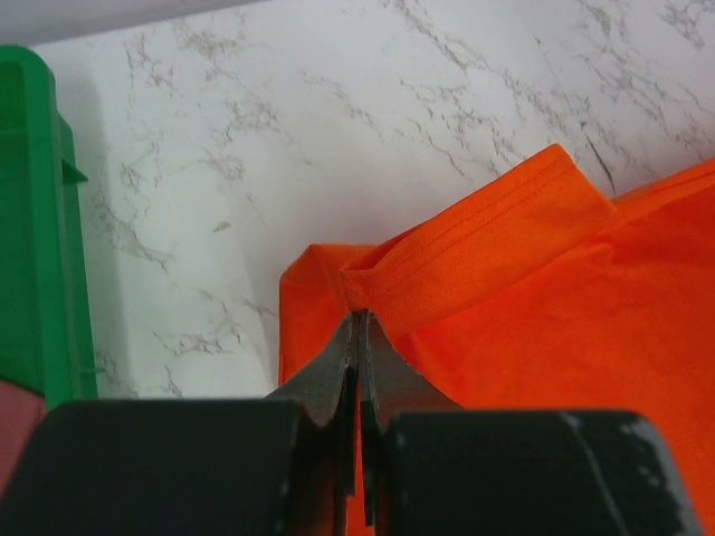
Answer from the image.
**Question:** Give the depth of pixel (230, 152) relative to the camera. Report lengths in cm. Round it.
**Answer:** 31 centimetres.

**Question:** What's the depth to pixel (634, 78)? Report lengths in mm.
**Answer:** 373 millimetres.

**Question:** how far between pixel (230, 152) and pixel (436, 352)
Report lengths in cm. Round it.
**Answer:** 20 centimetres.

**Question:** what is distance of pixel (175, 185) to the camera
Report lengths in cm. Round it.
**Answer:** 30 centimetres.

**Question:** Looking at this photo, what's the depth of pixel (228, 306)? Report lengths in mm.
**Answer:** 285 millimetres.

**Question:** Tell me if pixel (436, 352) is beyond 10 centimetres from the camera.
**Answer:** Yes.

